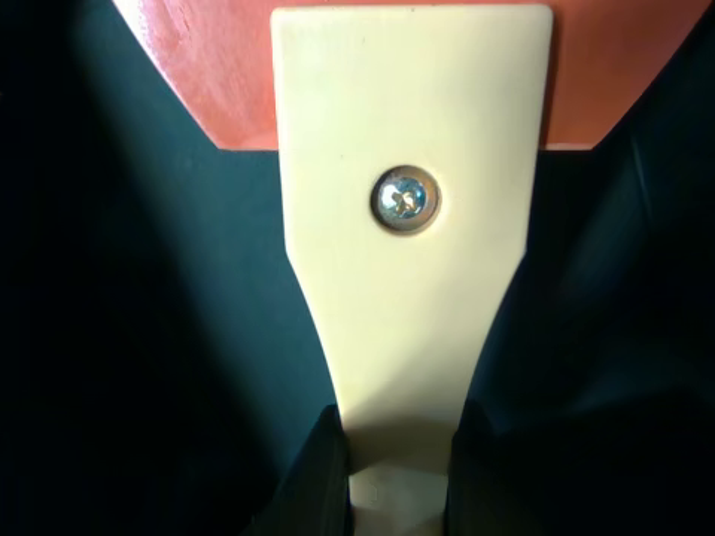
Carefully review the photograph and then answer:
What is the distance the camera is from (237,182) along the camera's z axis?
6.03 inches

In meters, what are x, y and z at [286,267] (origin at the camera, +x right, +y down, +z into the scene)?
(-0.023, 0.000, 0.160)

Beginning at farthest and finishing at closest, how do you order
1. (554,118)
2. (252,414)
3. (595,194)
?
(252,414) → (595,194) → (554,118)

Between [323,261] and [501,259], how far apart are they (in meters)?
0.024

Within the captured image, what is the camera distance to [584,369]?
158 millimetres

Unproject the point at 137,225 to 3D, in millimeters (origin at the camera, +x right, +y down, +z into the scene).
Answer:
(-72, -14, 158)

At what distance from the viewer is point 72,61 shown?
14.3 centimetres

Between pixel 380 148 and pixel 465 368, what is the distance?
0.113 feet

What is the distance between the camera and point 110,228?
0.519ft

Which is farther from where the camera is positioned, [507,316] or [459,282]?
[507,316]

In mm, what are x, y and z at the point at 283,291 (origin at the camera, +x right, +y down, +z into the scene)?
(-25, 8, 163)

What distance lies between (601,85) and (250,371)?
5.64 inches

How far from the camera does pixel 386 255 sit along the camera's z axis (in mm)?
67

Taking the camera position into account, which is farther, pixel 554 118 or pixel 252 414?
pixel 252 414

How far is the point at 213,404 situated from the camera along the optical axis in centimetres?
17.5

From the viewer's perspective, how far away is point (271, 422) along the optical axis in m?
0.176

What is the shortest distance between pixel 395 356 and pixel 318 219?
2.3cm

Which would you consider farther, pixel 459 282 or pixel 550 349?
pixel 550 349

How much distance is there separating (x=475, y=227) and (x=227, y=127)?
0.037 metres

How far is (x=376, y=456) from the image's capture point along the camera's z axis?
7.9 centimetres

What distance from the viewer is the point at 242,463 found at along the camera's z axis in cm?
18.0

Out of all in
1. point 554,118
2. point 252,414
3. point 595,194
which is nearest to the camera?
point 554,118
